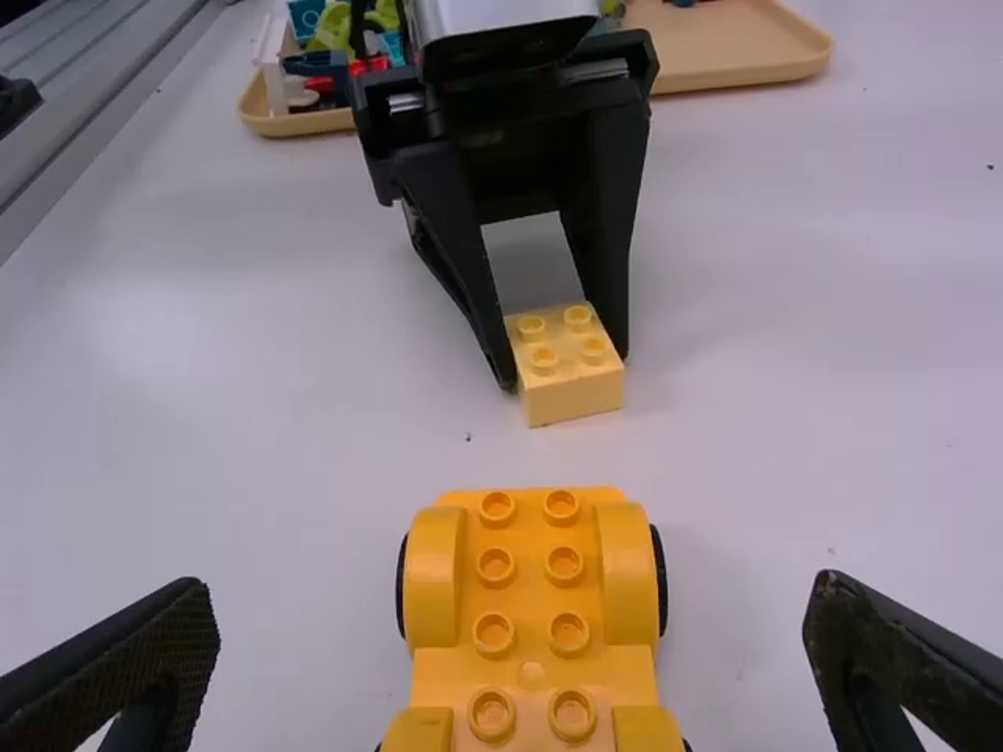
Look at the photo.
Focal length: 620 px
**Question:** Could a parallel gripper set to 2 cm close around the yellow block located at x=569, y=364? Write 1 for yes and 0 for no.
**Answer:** 0

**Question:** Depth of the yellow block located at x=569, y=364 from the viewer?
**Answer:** 19.5 cm

